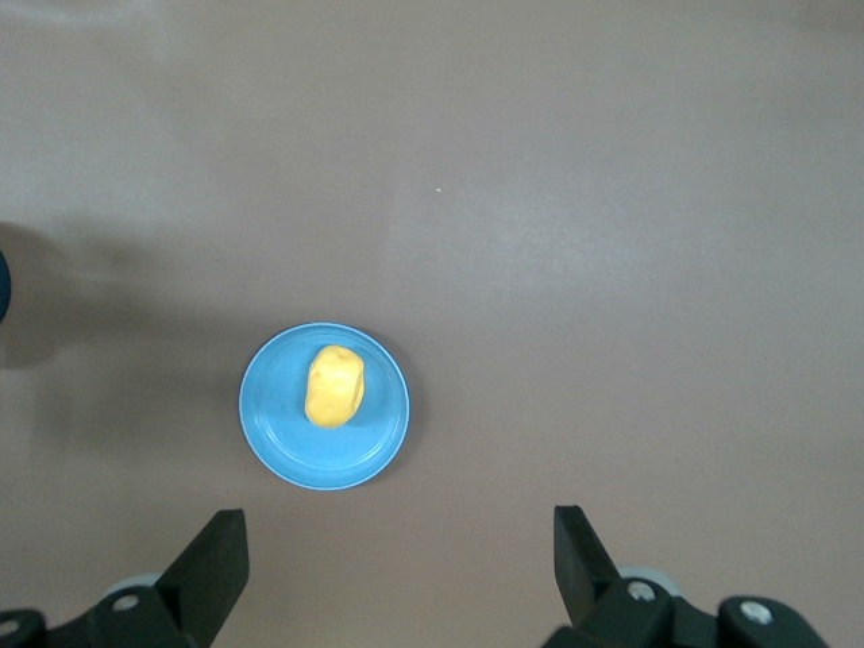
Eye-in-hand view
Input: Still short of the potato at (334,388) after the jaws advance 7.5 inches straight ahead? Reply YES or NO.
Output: YES.
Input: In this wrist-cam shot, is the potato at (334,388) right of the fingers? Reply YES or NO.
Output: NO.
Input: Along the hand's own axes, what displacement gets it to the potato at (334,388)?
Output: Left 3.7 inches, down 2.1 inches, forward 15.7 inches.
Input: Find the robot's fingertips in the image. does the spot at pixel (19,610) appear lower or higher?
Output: Lower.
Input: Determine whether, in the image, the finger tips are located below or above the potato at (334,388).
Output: Below.
